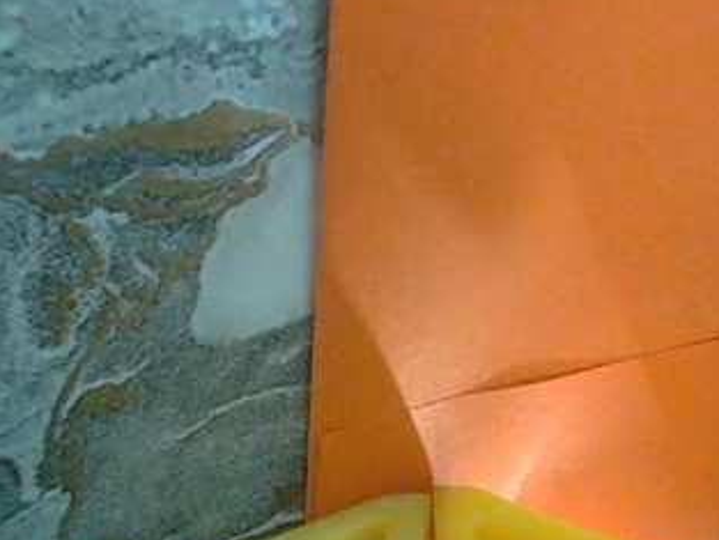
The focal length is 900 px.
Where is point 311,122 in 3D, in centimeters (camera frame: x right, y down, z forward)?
(-0.4, -1.2, 7.1)

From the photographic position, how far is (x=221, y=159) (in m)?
0.069

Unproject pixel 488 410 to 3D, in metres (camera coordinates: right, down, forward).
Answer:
(0.013, 0.014, 0.091)

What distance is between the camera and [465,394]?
8.9 centimetres

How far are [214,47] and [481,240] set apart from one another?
3.0 cm

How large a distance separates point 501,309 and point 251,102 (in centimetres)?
3.2

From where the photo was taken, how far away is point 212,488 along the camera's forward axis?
82mm

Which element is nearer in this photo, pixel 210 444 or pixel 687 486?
pixel 210 444

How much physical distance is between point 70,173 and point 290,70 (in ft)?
0.059

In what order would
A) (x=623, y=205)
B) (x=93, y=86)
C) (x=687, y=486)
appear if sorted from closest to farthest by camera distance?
(x=93, y=86) < (x=623, y=205) < (x=687, y=486)

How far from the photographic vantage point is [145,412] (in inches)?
3.00

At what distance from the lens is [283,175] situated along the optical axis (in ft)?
0.236

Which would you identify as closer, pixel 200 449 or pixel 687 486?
pixel 200 449

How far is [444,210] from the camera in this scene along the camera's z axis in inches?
3.10

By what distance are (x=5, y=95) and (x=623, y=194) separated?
5.5 cm

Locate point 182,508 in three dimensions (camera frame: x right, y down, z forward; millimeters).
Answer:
(-15, 21, 82)

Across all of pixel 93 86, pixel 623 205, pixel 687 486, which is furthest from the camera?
pixel 687 486

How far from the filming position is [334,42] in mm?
69

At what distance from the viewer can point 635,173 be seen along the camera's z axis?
8.6 centimetres

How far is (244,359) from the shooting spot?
78 mm
